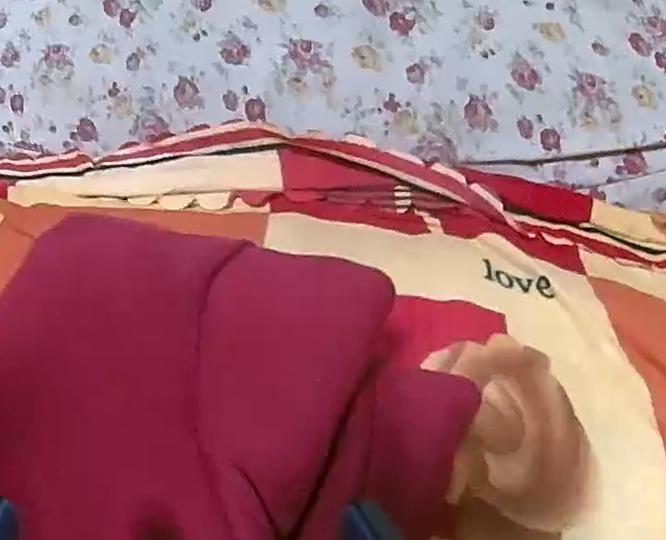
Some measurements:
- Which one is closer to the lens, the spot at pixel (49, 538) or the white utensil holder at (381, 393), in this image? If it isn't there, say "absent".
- absent
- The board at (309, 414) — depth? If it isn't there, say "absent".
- absent
